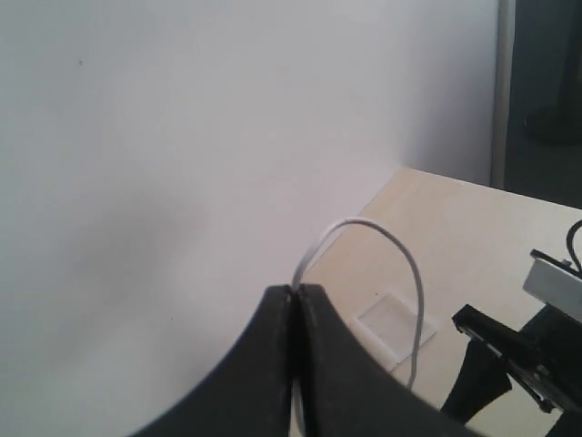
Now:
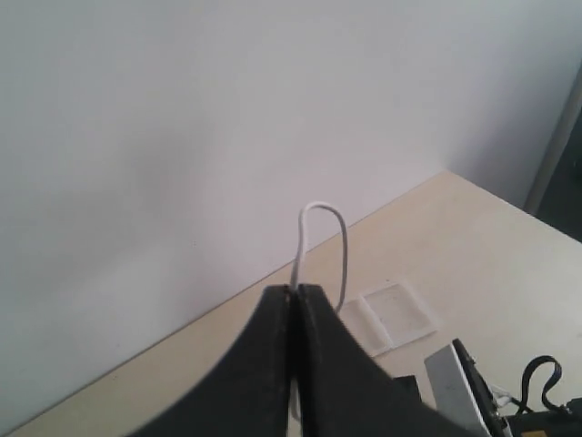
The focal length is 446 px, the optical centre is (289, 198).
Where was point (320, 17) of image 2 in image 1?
[231, 63]
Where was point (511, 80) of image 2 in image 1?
[436, 70]
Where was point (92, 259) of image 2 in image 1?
[63, 365]
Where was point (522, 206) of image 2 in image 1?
[488, 183]
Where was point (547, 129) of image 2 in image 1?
[487, 104]
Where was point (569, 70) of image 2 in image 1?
[489, 45]
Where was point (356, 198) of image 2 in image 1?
[324, 221]
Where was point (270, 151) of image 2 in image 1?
[221, 202]
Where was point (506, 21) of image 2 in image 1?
[414, 18]
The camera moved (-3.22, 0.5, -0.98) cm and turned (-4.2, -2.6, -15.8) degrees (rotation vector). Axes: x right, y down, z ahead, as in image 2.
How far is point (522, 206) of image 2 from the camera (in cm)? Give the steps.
Same point in image 1: (488, 183)
Lens distortion: small
Corrected for the turn = (488, 183) rotated by (4.2, 2.6, 15.8) degrees = (514, 209)
Disparity in x = 514 - 522 = -8 px, too small to triangulate
Depth by eye ~ 162.7 cm
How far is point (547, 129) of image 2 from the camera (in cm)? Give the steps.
Same point in image 1: (487, 104)
Lens distortion: small
Corrected for the turn = (487, 104) rotated by (4.2, 2.6, 15.8) degrees = (538, 130)
Disparity in x = 538 - 547 = -9 px, too small to triangulate
Depth by eye ~ 134.9 cm
